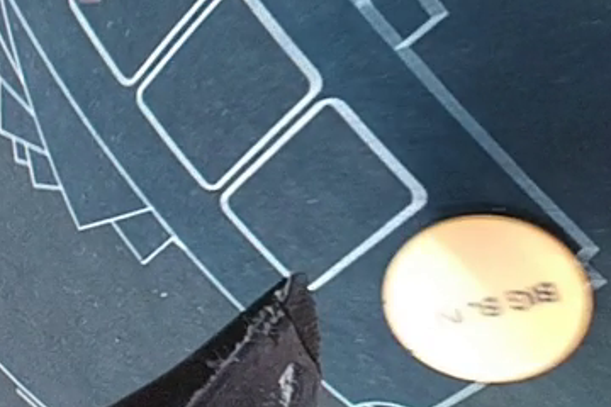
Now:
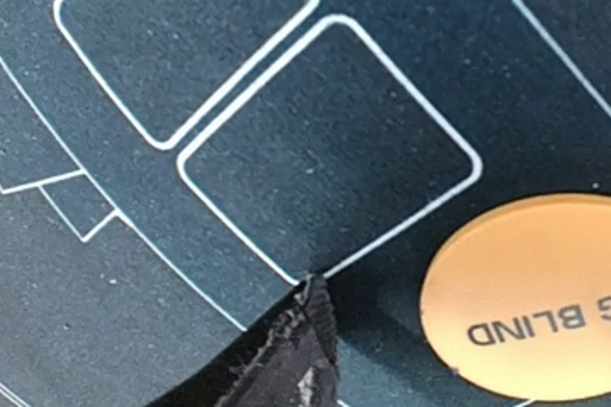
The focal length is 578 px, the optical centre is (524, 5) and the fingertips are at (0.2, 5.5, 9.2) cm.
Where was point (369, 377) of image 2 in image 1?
[354, 366]
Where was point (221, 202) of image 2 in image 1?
[251, 227]
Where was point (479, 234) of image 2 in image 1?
[422, 244]
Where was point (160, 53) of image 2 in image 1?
[214, 124]
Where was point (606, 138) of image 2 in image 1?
[505, 175]
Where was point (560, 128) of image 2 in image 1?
[472, 168]
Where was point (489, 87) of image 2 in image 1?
[423, 143]
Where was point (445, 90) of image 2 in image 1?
[396, 145]
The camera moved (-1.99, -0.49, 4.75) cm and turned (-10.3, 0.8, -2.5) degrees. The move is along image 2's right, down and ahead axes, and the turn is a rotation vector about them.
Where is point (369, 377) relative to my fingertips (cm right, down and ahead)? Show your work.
In image 1: (354, 366)
Lens distortion: significant, but it mostly cancels in the depth
With the camera's turn undone = (354, 366) rotated by (10.3, -0.8, 2.5) degrees = (348, 229)
Shift in y = 229 - 377 = -148 px
Pixels from centre = 229 - 5 = 224 px
Depth = (focal length × move down - pixels from centre × move ahead) / shift = (578 × (-0.49) - 224 × 4.75) / (-148) = (-283.22 - 1064) / (-148) = -1347.22 / (-148) = 9.1 cm
Right of the camera ≈ -2.9 cm
Down from the camera ≈ 7.0 cm
Offset = (right, down, depth) - fingertips = (-2.9, 7.0, 9.1) - (0.2, 5.5, 9.2) = (-3.1, 1.5, -0.1) cm
Would closing now pinch that exact spot? maybe
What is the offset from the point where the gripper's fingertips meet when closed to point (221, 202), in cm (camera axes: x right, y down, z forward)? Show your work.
In image 1: (251, 227)
Lens distortion: too large to triangulate
Estimated depth ≈ 8.7 cm
Right of the camera ≈ -5.3 cm
Down from the camera ≈ 3.4 cm
Offset = (right, down, depth) - fingertips = (-5.3, 3.4, 8.7) - (0.2, 5.5, 9.2) = (-5.5, -2.1, -0.5) cm
Would closing now pinch that exact spot? no
